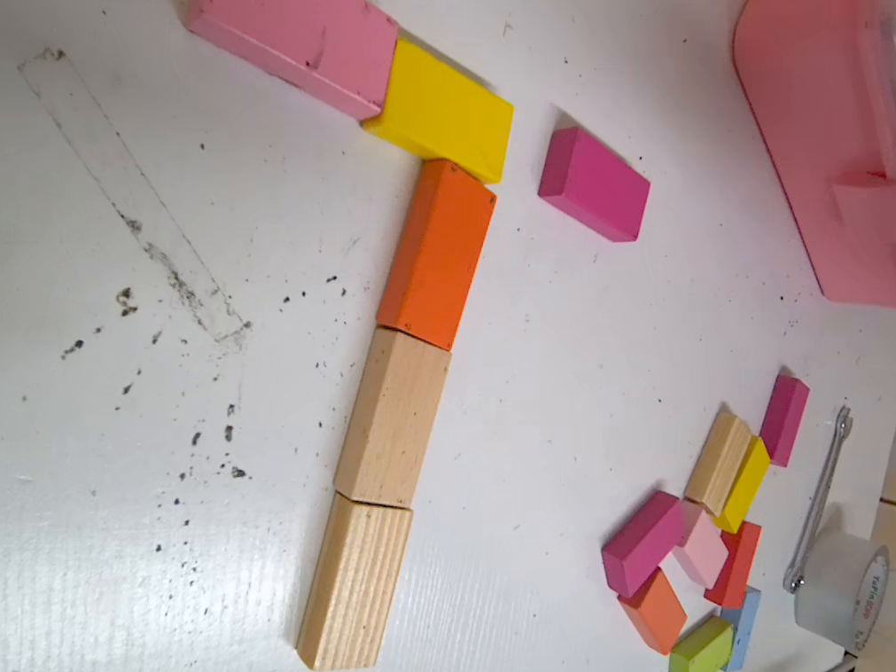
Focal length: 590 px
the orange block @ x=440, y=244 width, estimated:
31 millimeters
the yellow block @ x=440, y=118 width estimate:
31 millimeters
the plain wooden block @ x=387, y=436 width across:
31 millimeters
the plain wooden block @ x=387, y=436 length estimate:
59 millimeters
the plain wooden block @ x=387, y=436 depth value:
218 millimeters
